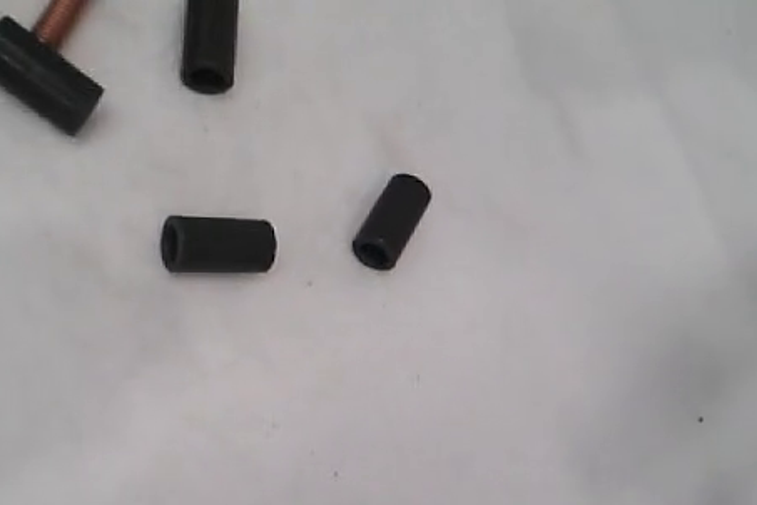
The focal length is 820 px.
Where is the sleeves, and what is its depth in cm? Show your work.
Position in the image: (218, 246)
Endpoints: (161, 244), (276, 244)
Apparent size = 276 − 161 = 115 px
Actual size ≈ 3.7 cm
Distance from the camera = focal length × actual size ÷ apparent size = 820 × 3.7 ÷ 115 = 26.4 cm
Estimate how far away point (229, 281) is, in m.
0.277
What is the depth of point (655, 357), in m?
0.377
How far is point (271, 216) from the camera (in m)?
0.289
